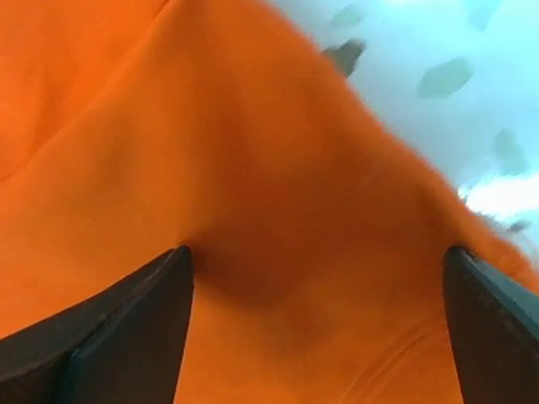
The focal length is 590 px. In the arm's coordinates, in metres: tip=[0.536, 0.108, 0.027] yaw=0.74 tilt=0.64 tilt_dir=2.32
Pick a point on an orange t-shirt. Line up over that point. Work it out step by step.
Orange t-shirt: at (70, 102)
Going straight down, the gripper lands at: (316, 252)
Offset right in the picture ≈ -0.061 m
Offset up in the picture ≈ 0.040 m
Picture right, in the arm's axes = (cos(yaw), sin(yaw)) = (cos(0.74), sin(0.74)) = (0.738, 0.674)
Picture up, in the arm's axes = (-sin(yaw), cos(yaw)) = (-0.674, 0.738)
Move = offset right * picture right + offset up * picture up = -0.061 * (0.738, 0.674) + 0.040 * (-0.674, 0.738) = (-0.072, -0.012) m
Target = tip + move = (0.536, 0.108) + (-0.072, -0.012) = (0.464, 0.096) m
Length of the move = sqrt((-0.072)^2 + (-0.012)^2) = 0.073 m
Already lined up (within 0.02 m)? 0.073 >= 0.02, so no
